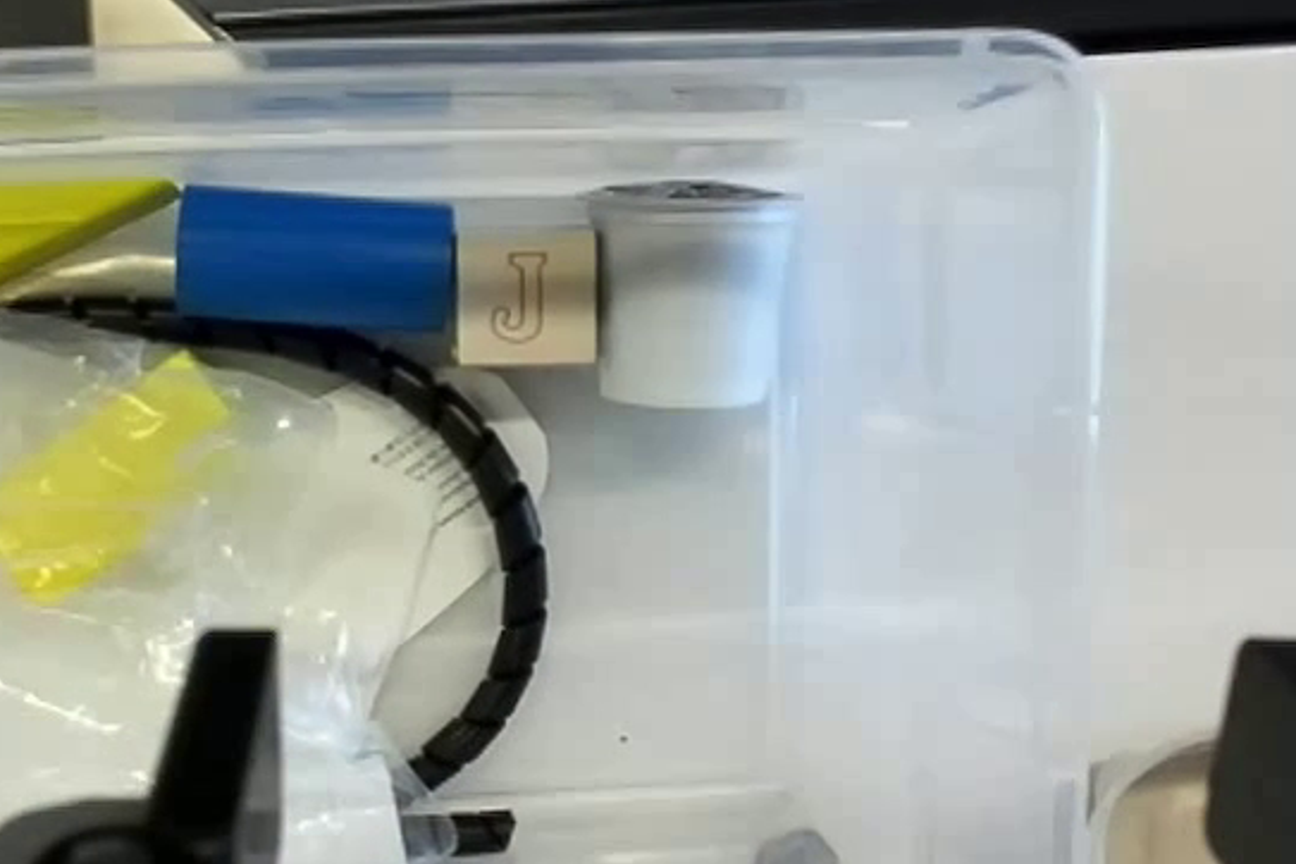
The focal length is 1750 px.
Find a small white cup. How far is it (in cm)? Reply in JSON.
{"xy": [695, 239], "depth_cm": 39.2}
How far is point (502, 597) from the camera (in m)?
0.42
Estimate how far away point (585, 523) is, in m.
0.43
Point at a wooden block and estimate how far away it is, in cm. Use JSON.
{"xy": [526, 268], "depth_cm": 39.1}
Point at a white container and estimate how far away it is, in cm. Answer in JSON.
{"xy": [822, 542], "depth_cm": 43.0}
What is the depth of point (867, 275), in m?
0.42
